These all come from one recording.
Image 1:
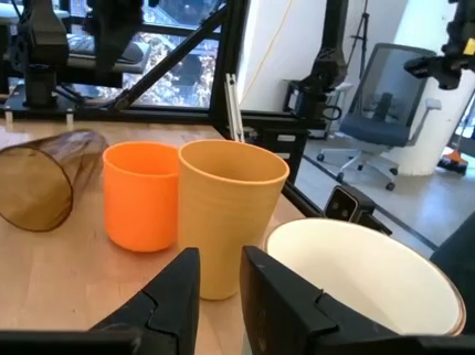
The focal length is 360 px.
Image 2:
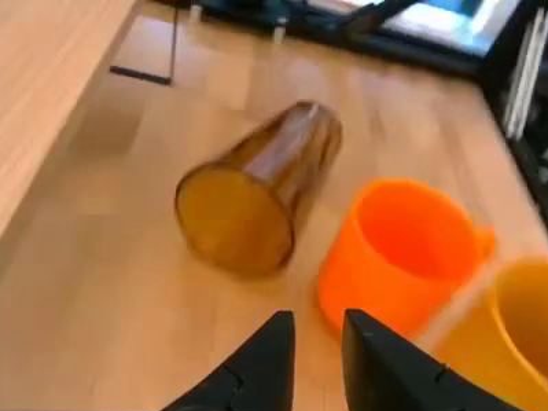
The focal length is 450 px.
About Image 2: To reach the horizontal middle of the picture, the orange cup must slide left.
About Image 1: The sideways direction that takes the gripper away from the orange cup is right.
